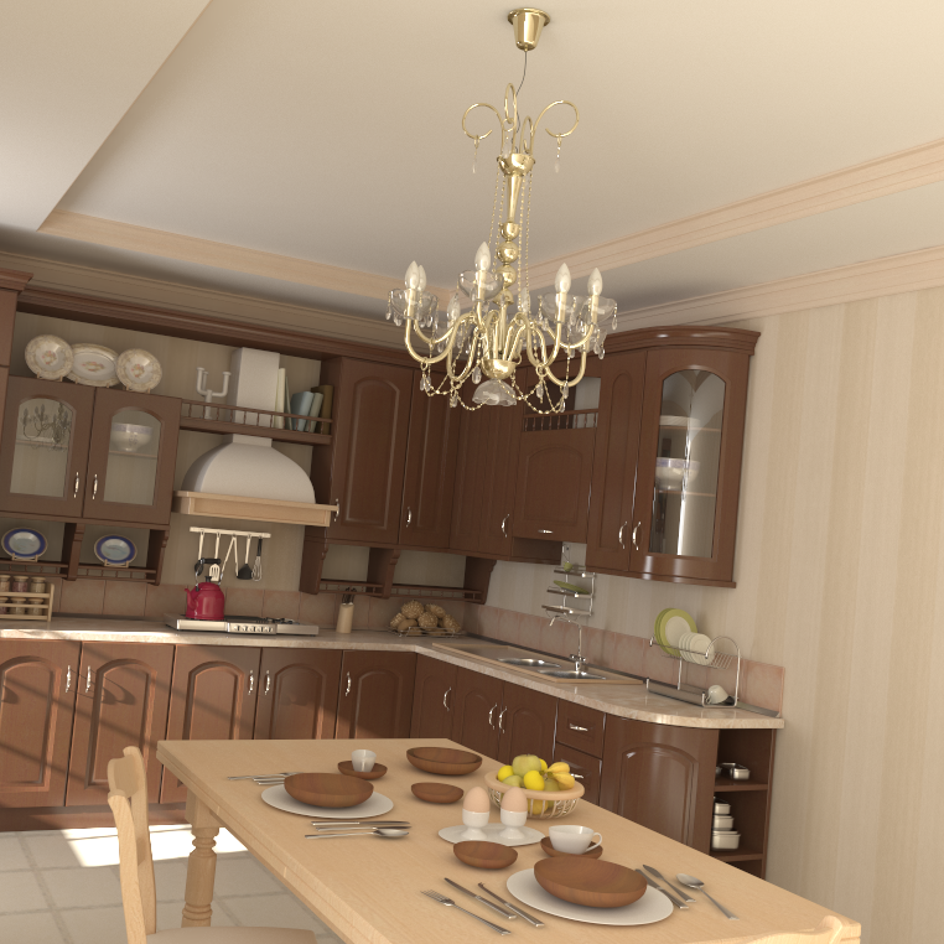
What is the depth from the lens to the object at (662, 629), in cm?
445.9
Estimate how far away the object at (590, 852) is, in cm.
223.6
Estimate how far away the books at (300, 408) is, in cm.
562.9
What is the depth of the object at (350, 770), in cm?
277.5
